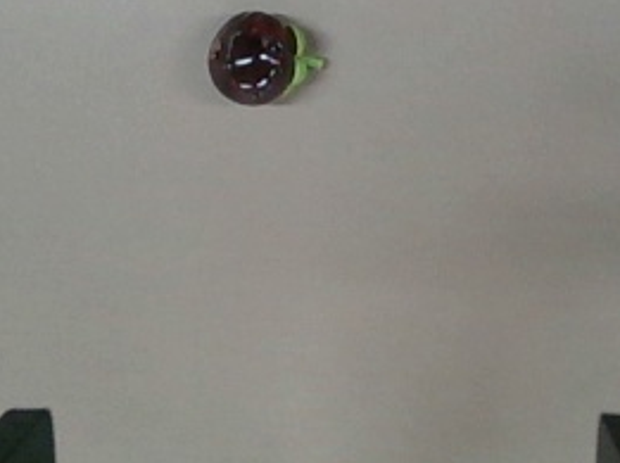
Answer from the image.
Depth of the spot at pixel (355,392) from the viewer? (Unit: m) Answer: approximately 0.706 metres
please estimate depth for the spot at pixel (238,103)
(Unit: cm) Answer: approximately 60.8 centimetres
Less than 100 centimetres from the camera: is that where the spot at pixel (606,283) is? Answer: yes
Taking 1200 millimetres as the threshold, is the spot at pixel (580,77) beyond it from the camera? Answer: no
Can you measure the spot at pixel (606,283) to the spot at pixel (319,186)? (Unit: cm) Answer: approximately 21.8 centimetres
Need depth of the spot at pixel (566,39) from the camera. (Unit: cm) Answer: approximately 60.8 centimetres
